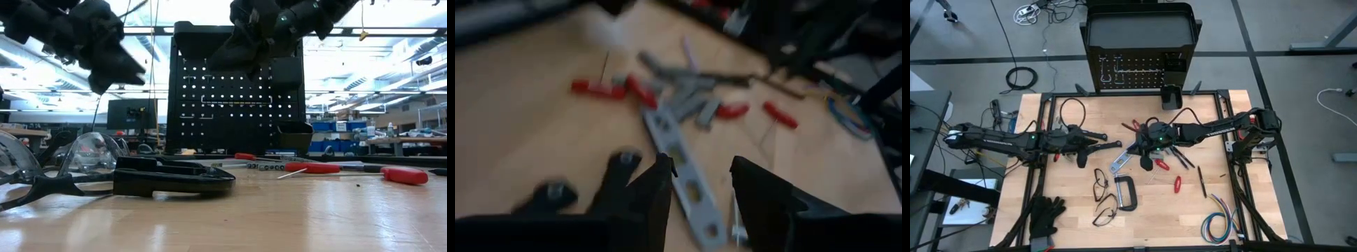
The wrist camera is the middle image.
The silver flat bar at column 678, row 168 sits 18.3 cm from the gripper's fingertips.
